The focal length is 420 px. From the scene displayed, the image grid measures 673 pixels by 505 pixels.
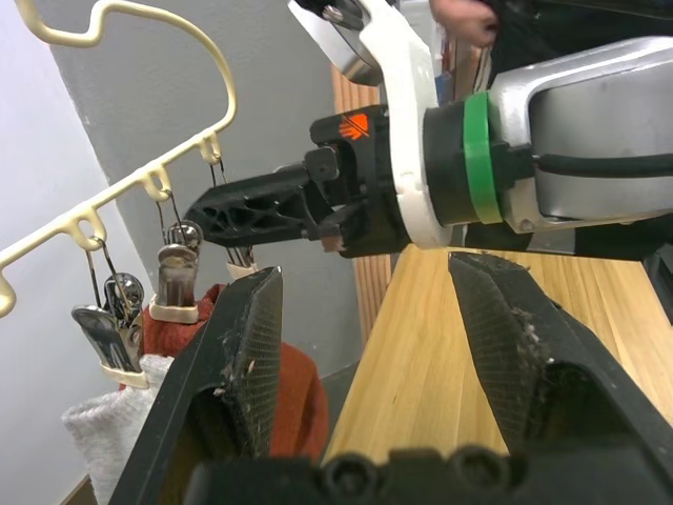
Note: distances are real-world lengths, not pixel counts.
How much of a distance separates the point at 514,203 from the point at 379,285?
415 millimetres

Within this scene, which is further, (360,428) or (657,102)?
(360,428)

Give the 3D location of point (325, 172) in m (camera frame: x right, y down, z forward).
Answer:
(-0.006, -0.028, 0.151)

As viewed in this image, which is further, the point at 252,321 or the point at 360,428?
the point at 360,428

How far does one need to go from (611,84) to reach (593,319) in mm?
370

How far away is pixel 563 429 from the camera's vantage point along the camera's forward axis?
0.066 metres

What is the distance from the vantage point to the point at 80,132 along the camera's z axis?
0.823m

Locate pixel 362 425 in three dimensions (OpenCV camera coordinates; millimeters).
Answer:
(17, 153, 359)

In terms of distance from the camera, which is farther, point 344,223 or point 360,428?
point 360,428

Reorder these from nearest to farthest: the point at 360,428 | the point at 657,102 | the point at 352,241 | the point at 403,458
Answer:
the point at 403,458, the point at 657,102, the point at 352,241, the point at 360,428

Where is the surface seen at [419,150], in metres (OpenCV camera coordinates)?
(0.026, -0.034, 0.144)

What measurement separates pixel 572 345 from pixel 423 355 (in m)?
0.374

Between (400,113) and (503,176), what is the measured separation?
0.042 meters

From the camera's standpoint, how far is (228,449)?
0.222 feet

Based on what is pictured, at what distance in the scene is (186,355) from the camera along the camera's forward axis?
7.2cm

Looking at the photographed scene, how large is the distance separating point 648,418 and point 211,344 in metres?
0.068

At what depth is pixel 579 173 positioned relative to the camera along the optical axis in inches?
5.08

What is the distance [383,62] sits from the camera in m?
0.151

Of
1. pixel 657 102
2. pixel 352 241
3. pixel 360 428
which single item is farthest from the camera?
pixel 360 428

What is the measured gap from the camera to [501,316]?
7.5 centimetres

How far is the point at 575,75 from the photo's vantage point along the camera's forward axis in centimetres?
12.8

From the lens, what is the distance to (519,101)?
13.4cm
